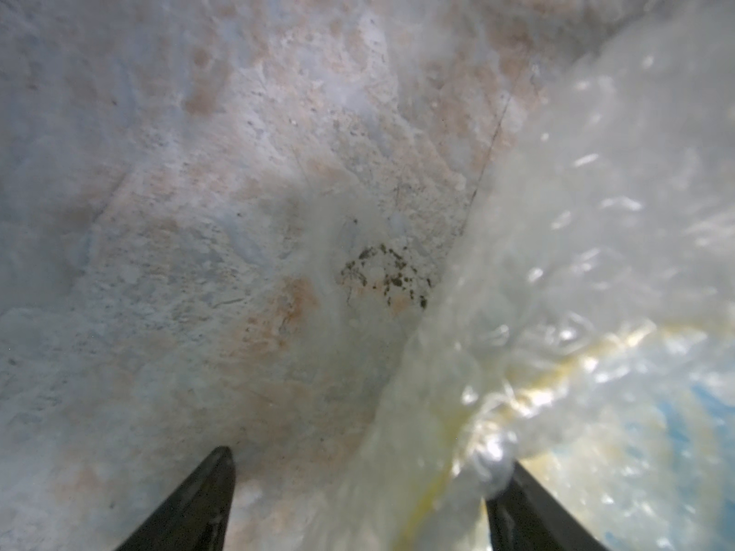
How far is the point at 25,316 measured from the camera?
8.1 centimetres

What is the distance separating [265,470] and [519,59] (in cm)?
15.3

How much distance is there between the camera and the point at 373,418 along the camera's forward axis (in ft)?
0.35

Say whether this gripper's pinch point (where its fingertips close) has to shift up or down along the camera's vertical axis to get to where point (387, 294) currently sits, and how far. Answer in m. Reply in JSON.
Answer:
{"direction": "up", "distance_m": 0.045}

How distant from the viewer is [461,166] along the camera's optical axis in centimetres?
10.5

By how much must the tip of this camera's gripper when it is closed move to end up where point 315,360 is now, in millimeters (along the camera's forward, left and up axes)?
(5, 14, 25)

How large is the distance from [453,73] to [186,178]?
88mm

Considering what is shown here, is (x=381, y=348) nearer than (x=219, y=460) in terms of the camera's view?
No

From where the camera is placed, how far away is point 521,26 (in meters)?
0.10

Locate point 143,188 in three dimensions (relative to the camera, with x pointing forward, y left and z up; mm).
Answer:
(85, 63, 23)

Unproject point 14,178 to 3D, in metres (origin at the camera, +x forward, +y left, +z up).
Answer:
(0.078, 0.092, 0.024)

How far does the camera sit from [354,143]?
0.10 metres

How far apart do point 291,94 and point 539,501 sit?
0.12m

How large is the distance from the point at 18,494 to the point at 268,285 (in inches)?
3.49

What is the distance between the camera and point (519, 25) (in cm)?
10.5

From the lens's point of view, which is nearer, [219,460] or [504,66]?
[219,460]

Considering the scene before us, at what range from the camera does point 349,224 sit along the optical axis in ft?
0.32

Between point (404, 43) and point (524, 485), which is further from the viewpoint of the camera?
point (404, 43)

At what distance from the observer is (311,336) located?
0.10 m

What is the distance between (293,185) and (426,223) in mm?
44

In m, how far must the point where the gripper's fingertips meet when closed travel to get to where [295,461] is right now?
0.02

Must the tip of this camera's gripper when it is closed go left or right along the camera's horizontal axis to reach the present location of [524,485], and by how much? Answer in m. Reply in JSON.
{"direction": "right", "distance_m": 0.041}

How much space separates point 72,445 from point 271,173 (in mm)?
93

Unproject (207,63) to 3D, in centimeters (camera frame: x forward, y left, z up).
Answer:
(8.5, 4.5, 5.5)

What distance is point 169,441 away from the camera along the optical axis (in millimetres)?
91
